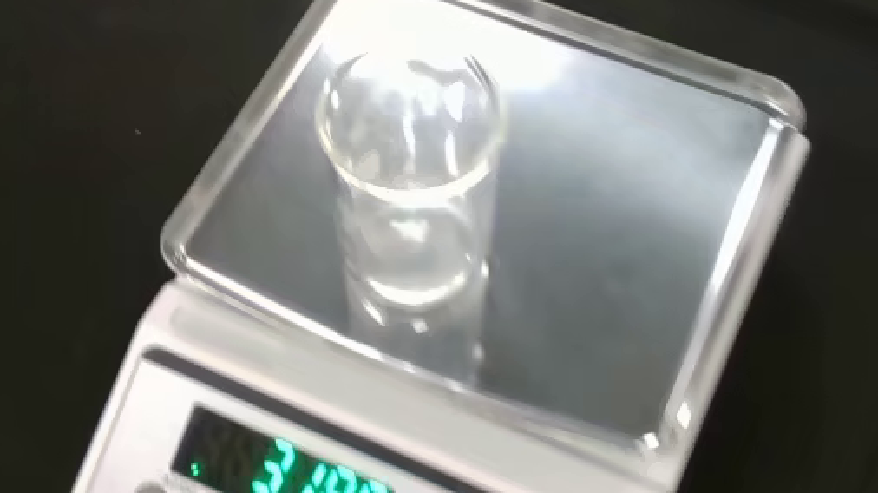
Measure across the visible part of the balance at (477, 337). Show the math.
Real span ≈ 18.8 cm
Endpoints: (170, 219), (699, 423)
Span in the image = sqrt((699 - 170)^2 + (423 - 219)^2) = 567 px
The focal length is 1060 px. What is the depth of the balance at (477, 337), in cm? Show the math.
Distance = focal length * real span / span in the image = 1060 * 18.8 / 567 = 35.1 cm
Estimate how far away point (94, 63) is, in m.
0.483
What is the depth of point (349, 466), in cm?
35.2
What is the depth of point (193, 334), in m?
0.365
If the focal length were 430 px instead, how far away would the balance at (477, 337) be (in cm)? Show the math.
Distance = focal length * real span / span in the image = 430 * 18.8 / 567 = 14.3 cm
